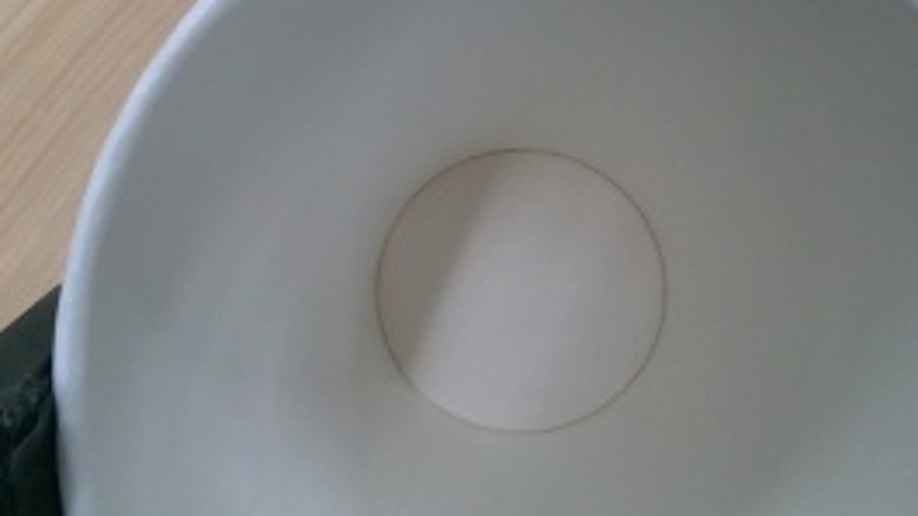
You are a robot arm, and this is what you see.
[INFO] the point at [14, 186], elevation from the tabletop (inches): 0.0
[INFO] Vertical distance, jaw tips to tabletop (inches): 3.4
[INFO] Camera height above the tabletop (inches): 7.6
